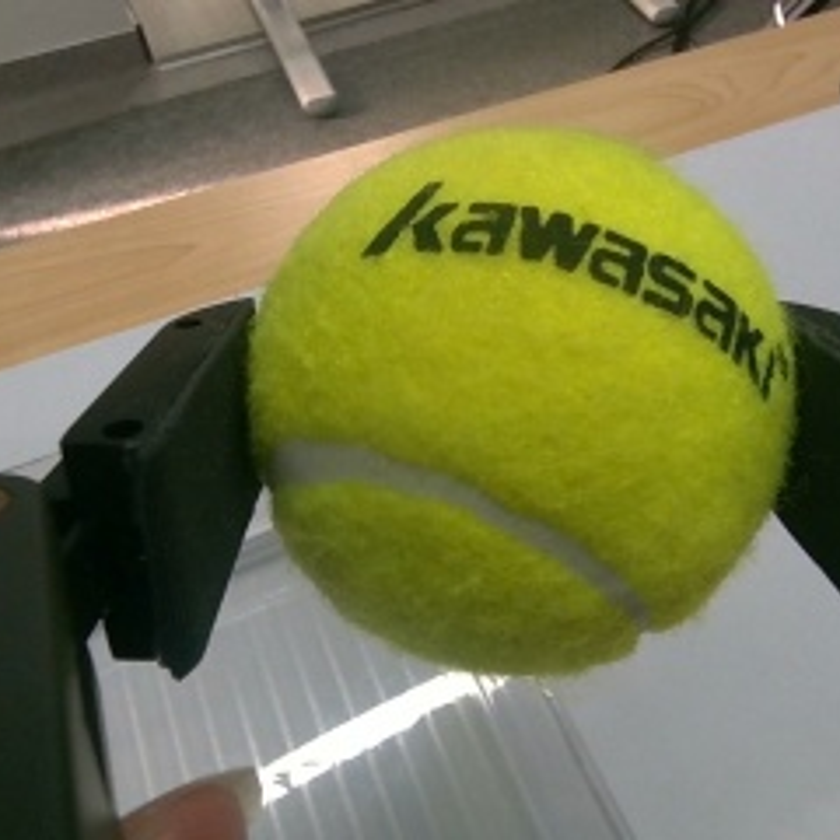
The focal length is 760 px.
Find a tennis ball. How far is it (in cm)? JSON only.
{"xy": [519, 341], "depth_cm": 7.7}
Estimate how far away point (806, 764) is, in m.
0.224
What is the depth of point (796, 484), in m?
0.101
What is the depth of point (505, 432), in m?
0.077
